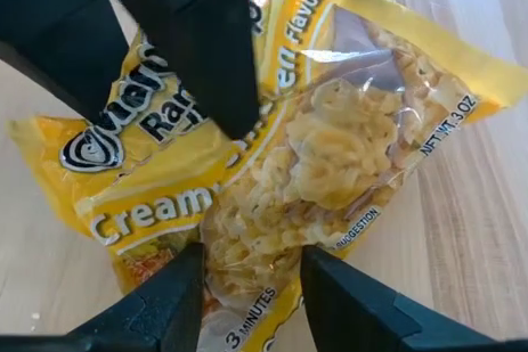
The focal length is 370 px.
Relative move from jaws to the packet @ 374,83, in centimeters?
Right 3.1 cm; up 5.0 cm; forward 0.3 cm.
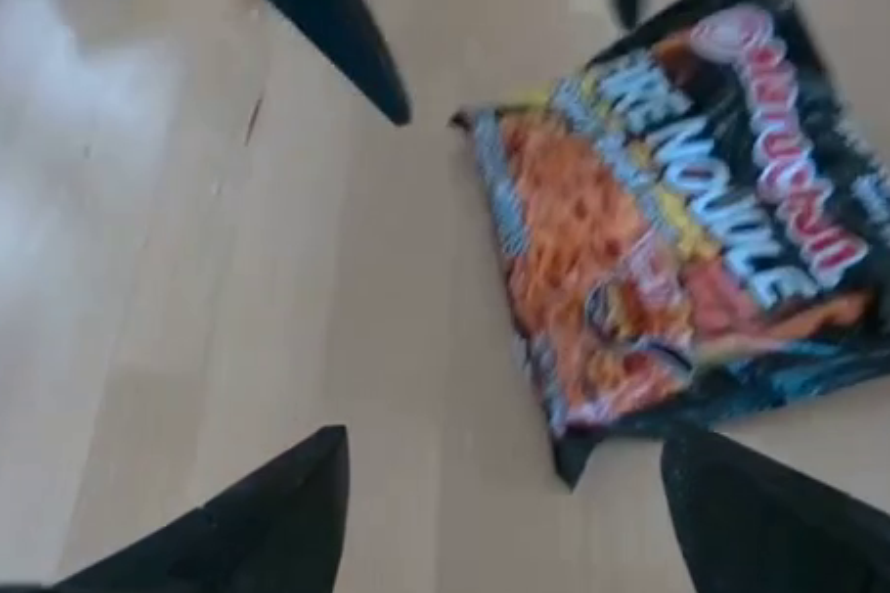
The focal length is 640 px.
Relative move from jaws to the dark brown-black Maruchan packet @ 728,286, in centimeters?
Right 6.8 cm; up 0.9 cm; forward 7.6 cm.
